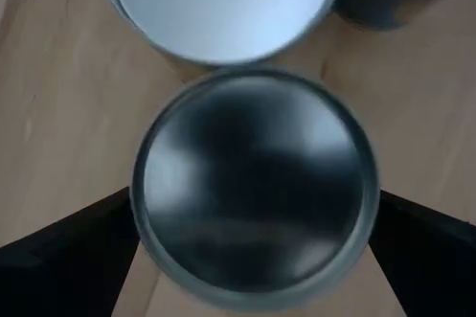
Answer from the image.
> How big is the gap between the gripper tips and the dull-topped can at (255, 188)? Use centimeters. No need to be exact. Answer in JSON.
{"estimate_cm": 3}
